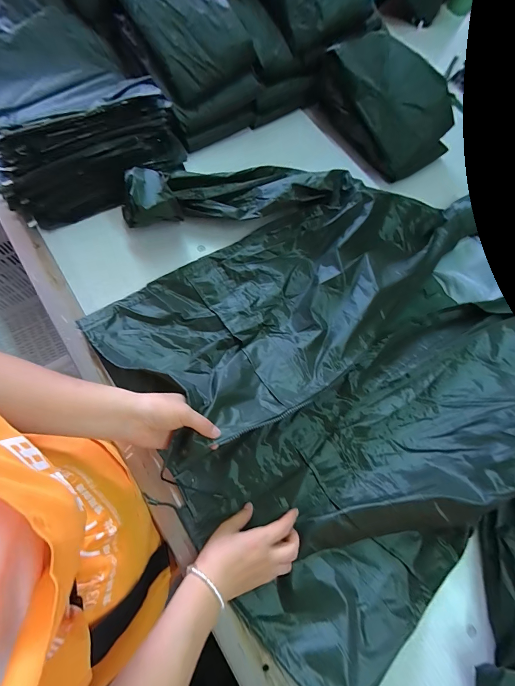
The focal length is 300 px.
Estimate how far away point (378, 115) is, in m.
0.619
